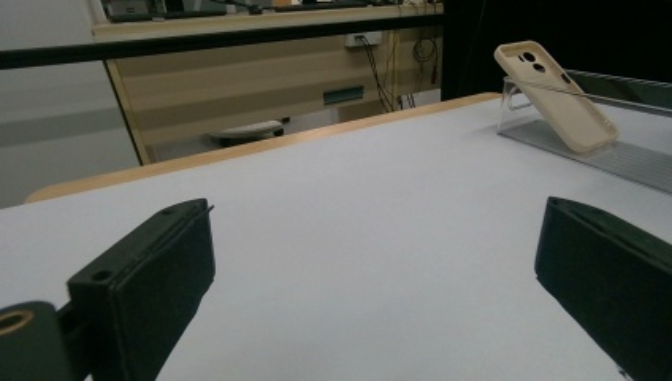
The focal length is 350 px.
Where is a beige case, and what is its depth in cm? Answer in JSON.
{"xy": [587, 130], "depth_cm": 37.5}
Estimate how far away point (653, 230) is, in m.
0.265
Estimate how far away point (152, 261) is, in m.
0.066
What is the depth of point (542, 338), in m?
0.188
